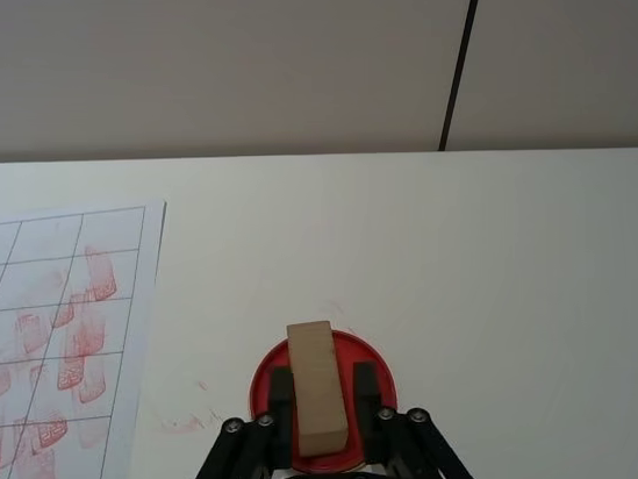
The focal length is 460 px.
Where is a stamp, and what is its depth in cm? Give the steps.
Pixel: (314, 384)
Edge pixels: (310, 322), (325, 454)
Apparent span = √((325 − 310)² + (454 − 322)²) = 133 px
Real span ≈ 5.0 cm
Distance = focal length × real span / apparent span = 460 × 5.0 / 133 = 17.3 cm
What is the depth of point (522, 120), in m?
0.304
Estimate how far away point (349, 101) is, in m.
0.293
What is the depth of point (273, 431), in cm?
14.6
